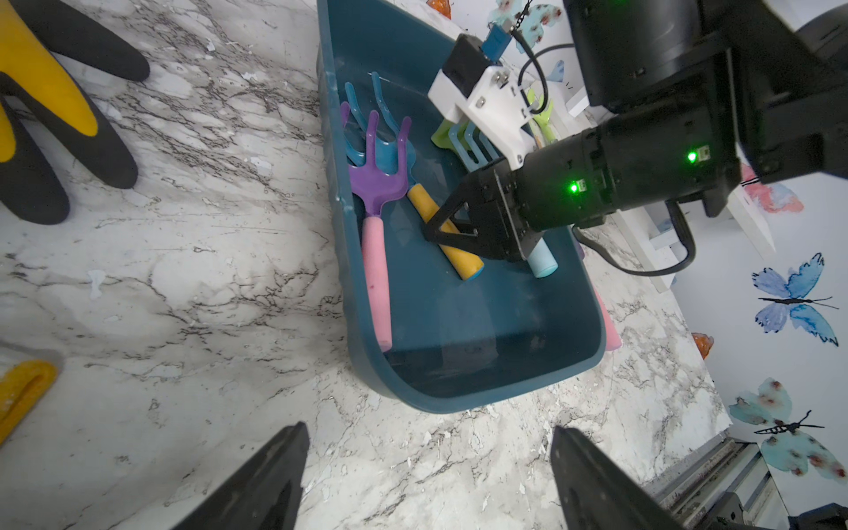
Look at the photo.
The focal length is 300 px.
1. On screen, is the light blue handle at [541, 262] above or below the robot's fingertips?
Above
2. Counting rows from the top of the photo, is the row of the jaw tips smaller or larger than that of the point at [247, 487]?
Smaller
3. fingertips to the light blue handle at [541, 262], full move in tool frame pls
Right by 11.8 centimetres; down by 4.5 centimetres; forward by 21.7 centimetres
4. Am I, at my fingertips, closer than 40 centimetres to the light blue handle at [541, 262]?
Yes
